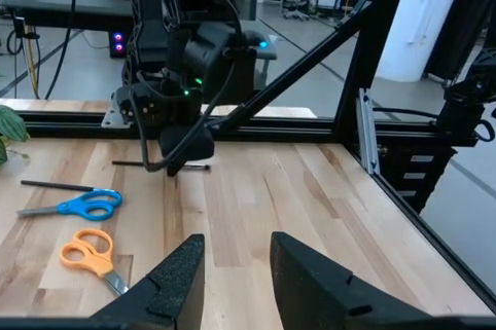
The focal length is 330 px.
To move the orange scissors at (95, 262) toward the middle of the image, do I slide it right or left? right
If this photo were flipped upside down, would the orange scissors at (95, 262) appear below the blue scissors at (83, 205)? no
